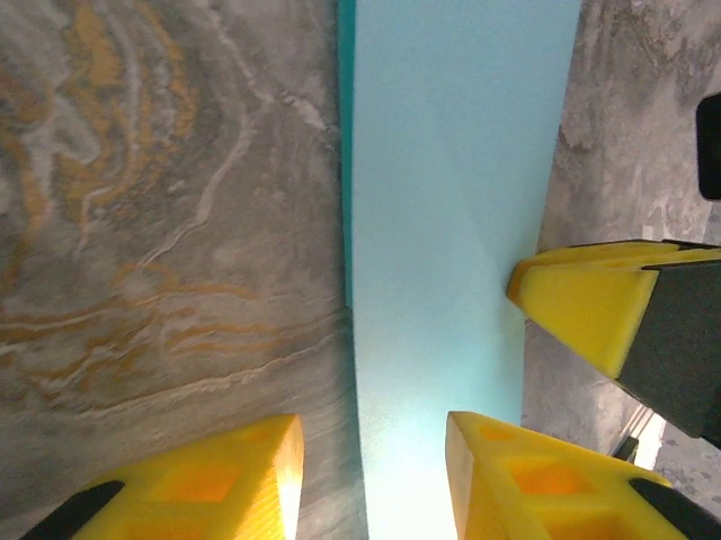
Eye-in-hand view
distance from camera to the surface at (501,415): 19 cm
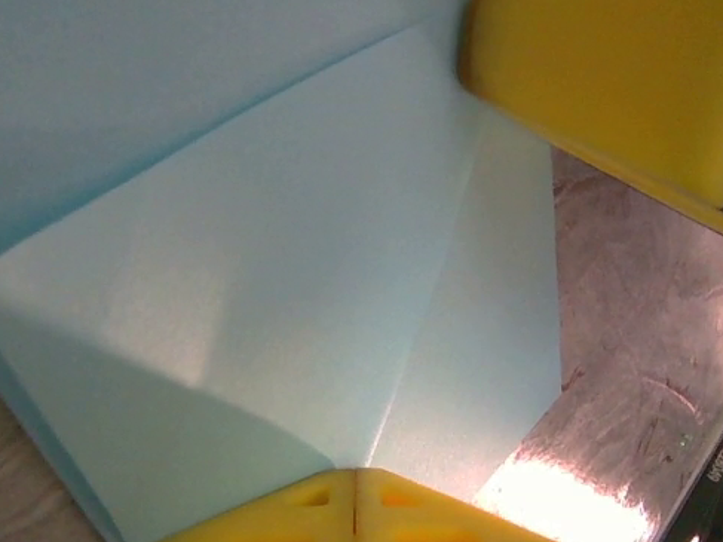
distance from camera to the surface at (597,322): 15 cm
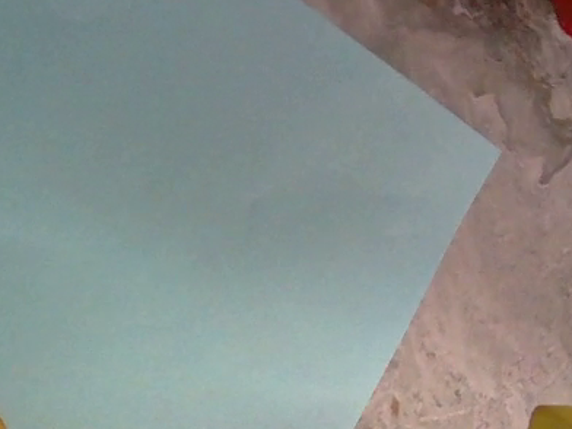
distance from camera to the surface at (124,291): 9 cm
